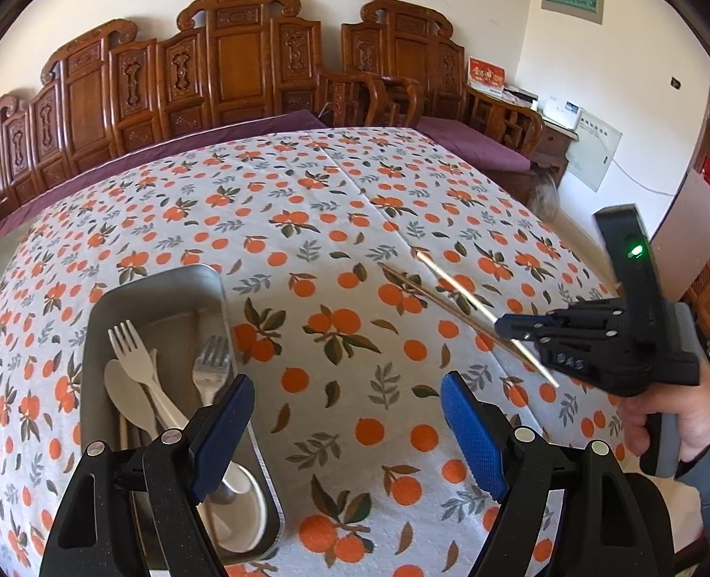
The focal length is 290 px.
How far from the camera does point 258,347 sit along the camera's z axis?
0.223 meters

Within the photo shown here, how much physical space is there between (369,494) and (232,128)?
1.170 meters

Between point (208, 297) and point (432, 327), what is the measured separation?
7.86 inches

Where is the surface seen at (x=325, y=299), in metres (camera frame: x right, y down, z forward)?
(-0.027, 0.010, 0.264)

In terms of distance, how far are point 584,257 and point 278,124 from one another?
174.8cm

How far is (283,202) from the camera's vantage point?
37.2 cm

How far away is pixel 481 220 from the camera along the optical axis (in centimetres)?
39.4

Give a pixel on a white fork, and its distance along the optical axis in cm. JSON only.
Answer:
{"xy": [129, 348], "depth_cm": 16.4}

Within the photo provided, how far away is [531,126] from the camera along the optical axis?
3.192ft

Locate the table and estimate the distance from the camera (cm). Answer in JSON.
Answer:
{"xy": [302, 206], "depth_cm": 36.6}

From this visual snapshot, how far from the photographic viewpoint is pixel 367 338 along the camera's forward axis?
23.9 centimetres

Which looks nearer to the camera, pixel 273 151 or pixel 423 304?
pixel 423 304

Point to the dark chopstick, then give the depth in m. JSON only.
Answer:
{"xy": [425, 293], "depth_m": 0.276}

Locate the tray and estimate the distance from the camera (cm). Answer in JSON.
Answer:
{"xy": [160, 286], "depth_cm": 20.2}

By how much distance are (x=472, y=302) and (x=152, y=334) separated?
1.014 ft

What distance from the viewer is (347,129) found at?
0.624 m

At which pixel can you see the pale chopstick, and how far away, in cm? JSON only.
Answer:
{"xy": [468, 296], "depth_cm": 28.3}

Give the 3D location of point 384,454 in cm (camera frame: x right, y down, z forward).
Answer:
(2.1, 11.3, 17.6)

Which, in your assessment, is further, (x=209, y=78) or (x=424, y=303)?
(x=209, y=78)

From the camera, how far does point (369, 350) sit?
23.2 centimetres

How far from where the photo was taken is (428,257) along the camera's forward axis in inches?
12.57

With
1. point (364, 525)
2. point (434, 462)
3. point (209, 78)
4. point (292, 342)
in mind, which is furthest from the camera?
point (209, 78)

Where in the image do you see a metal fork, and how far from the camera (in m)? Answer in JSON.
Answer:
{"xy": [212, 362], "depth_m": 0.190}
